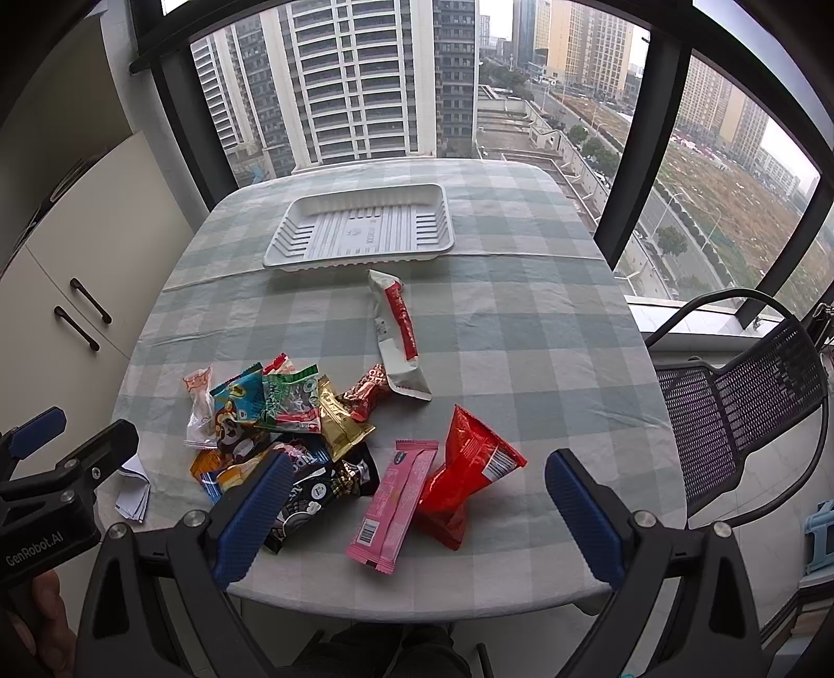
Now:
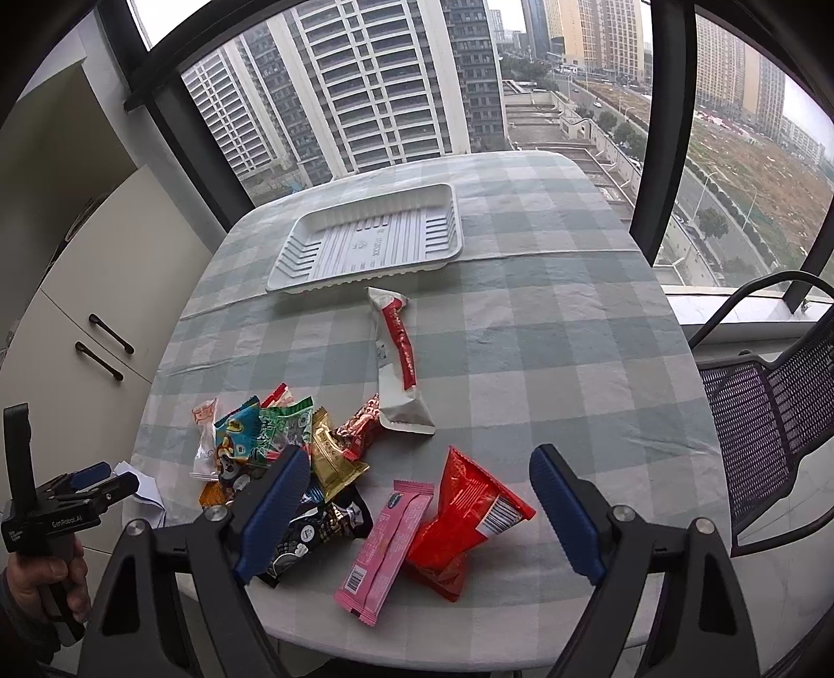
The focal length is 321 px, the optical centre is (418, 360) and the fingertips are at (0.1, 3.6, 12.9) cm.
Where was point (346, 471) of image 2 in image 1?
[353, 432]
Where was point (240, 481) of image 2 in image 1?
[242, 446]
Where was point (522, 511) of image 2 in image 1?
[517, 459]
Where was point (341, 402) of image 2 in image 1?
[341, 372]
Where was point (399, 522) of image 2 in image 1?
[408, 474]
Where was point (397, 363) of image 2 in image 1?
[398, 338]
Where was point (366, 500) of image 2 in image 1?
[373, 458]
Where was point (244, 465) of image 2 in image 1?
[249, 429]
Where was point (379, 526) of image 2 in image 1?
[387, 481]
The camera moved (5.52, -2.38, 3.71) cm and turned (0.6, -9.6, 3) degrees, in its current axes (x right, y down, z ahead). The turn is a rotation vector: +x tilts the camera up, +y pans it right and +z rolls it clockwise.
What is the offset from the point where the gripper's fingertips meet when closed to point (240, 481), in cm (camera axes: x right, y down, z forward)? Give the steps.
Same point in image 1: (242, 446)
Lens distortion: too large to triangulate
Depth by eye ≈ 27.4 cm
Right of the camera ≈ -18.2 cm
Down from the camera ≈ 12.4 cm
From the fingertips = (right, down, depth) − fingertips = (-18.2, 12.4, 27.4) − (0.1, 3.6, 12.9) = (-18.3, 8.8, 14.5) cm
Would the fingertips close on that exact spot? no
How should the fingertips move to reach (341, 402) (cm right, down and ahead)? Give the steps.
Same point in image 1: (341, 372)
Lens distortion: small
Without the rotation = (341, 372) rotated by (-0.6, 9.6, -3) degrees = (397, 378)
Parallax in x = 397 − 341 = 56 px
Pixels from centre = 397 − 418 = -21 px
Depth = (focal length × move right − pixels from centre × move ahead) / parallax = (321 × 5.52 − (-21) × 3.71) / 56 = (1771.92 − (-77.91)) / 56 = 1849.83 / 56 = 33.0 cm
Right of the camera ≈ -8.1 cm
Down from the camera ≈ 4.5 cm
From the fingertips = (right, down, depth) − fingertips = (-8.1, 4.5, 33.0) − (0.1, 3.6, 12.9) = (-8.2, 0.9, 20.1) cm
Would the fingertips close on that exact spot? no
